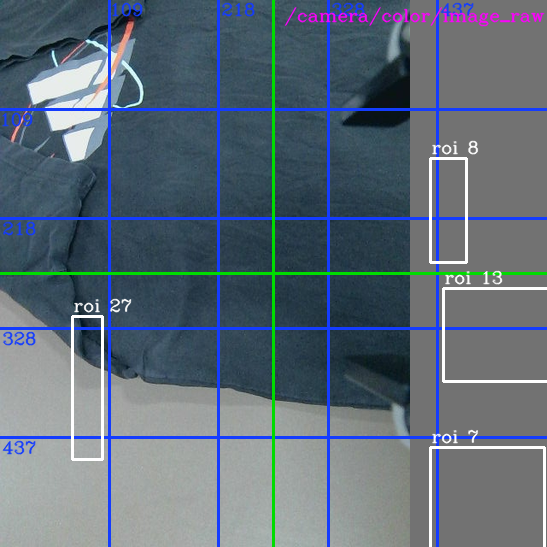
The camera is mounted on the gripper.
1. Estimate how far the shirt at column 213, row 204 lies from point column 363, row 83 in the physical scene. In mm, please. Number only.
167
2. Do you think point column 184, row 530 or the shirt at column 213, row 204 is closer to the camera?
point column 184, row 530
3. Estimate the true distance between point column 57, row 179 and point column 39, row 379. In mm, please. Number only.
160
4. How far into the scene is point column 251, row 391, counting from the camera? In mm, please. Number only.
251
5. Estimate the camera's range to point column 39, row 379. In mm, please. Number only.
288
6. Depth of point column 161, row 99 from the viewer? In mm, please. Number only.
359
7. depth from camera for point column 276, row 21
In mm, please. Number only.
376
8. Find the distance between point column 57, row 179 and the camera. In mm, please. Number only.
327
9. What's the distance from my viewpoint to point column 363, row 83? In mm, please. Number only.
334
